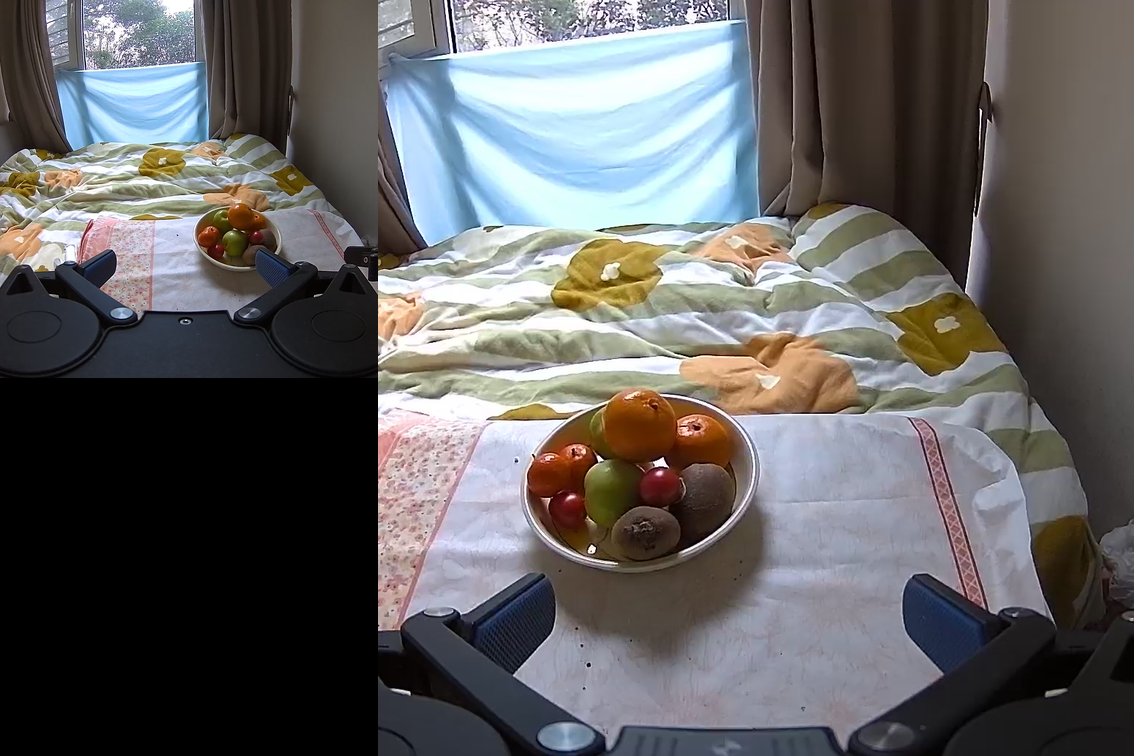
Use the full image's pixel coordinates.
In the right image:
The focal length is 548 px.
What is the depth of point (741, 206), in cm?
153.9
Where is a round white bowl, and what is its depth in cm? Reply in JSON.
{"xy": [744, 467], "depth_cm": 45.4}
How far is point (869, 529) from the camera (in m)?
0.43
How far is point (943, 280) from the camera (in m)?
1.04
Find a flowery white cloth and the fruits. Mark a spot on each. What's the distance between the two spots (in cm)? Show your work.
Flowery white cloth: at (834, 510), depth ≈ 44.9 cm
Fruits: at (631, 473), depth ≈ 41.6 cm
Difference across the image ≈ 16.7 cm
Depth difference = 44.9 - 41.6 = 3.3 cm
Total distance = √(difference across the image² + depth difference²) = √(16.7² + 3.3²) = 17.0 cm
